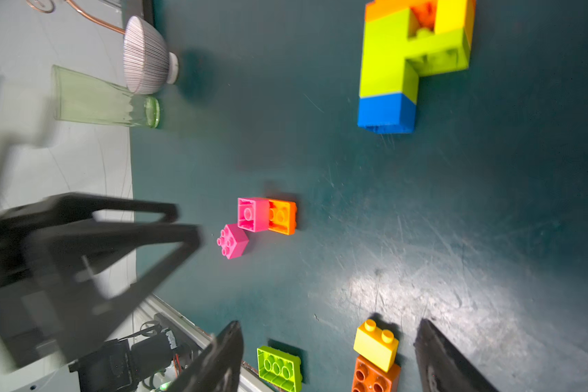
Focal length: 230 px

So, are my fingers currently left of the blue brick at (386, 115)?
Yep
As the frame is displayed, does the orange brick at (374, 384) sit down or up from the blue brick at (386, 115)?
Down
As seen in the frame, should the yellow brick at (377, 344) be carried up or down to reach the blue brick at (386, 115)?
Up
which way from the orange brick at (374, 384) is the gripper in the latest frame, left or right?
Left
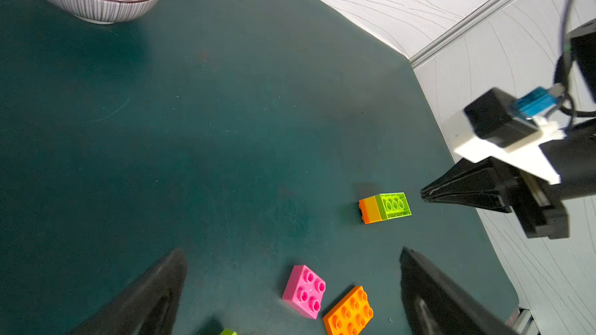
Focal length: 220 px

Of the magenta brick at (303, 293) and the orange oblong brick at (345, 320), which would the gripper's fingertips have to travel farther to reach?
The orange oblong brick
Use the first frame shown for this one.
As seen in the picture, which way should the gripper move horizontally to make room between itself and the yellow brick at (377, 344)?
Left
